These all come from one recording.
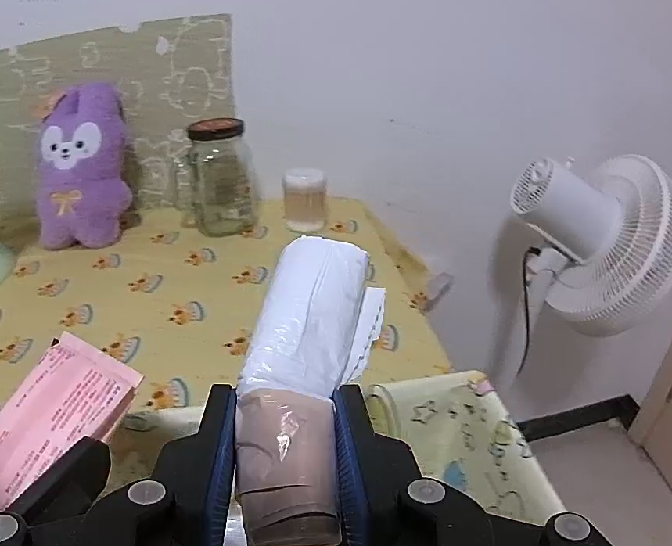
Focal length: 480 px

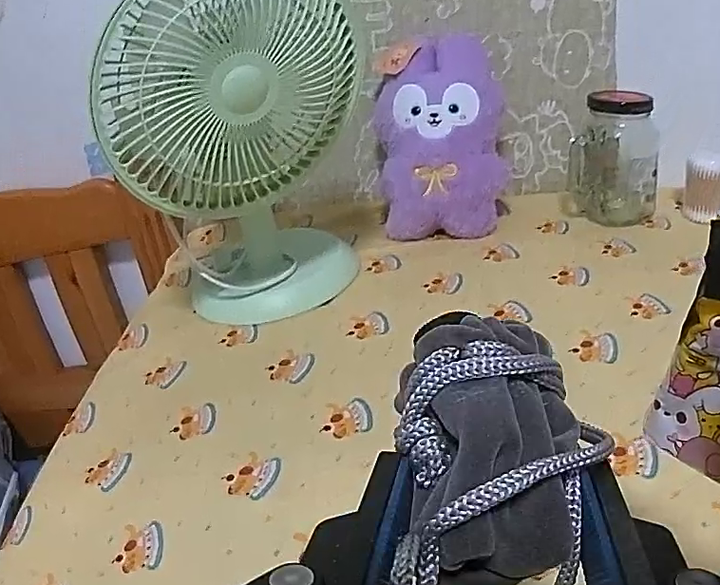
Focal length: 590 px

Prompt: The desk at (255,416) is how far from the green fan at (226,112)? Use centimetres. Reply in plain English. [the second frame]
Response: That's roughly 21.4 cm.

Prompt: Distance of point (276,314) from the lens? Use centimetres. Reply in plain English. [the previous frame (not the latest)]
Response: Around 12.6 cm.

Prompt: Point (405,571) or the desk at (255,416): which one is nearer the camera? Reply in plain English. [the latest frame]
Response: Point (405,571) is nearer the lens.

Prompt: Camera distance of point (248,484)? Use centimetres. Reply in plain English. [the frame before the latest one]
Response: 9.7 cm.

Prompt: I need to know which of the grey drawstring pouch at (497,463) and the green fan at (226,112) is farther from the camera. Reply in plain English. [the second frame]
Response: I'd go with the green fan.

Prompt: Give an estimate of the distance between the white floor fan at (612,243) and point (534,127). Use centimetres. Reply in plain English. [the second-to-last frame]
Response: 24.0 cm

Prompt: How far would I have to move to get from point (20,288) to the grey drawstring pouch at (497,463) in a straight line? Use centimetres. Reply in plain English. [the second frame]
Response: About 89.4 cm.

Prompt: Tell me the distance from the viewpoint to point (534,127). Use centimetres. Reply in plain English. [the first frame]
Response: Roughly 73.1 cm.

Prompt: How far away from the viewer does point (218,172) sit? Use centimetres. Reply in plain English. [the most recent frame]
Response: 42.0 cm, roughly.

